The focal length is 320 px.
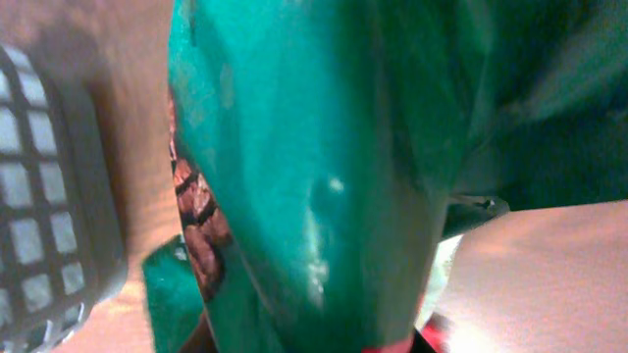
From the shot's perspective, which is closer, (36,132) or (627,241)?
(627,241)

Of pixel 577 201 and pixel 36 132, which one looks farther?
pixel 36 132

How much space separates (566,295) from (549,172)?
0.070 m

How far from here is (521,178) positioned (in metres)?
0.178

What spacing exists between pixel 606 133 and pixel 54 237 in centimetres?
33.9

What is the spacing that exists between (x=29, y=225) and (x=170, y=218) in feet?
0.290

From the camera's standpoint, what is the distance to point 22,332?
0.187 metres

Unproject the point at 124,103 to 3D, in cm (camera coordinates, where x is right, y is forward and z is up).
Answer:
(-16.3, 27.6, 6.3)

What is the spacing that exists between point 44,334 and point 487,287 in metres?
0.276

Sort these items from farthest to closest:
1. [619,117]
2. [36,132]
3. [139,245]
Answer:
[139,245]
[36,132]
[619,117]

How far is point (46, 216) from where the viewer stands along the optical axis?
0.214 m

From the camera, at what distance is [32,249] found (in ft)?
0.662

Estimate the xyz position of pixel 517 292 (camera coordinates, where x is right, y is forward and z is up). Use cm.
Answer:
(12.0, 18.3, -6.8)

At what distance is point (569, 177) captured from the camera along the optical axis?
0.560ft

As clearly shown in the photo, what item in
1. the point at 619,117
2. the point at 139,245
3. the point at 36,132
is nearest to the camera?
the point at 619,117

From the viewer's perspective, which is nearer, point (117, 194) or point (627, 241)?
point (627, 241)

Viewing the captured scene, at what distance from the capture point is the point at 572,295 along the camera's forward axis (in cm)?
17.5

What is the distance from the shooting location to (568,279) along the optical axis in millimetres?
175

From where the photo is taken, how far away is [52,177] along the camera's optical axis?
22.4cm

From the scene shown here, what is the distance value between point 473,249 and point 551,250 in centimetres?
4.0

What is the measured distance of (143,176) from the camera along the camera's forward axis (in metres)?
0.271

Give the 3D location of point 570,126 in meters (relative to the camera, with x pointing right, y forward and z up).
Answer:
(0.138, 0.167, 0.026)

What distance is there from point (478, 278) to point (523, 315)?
0.030 metres
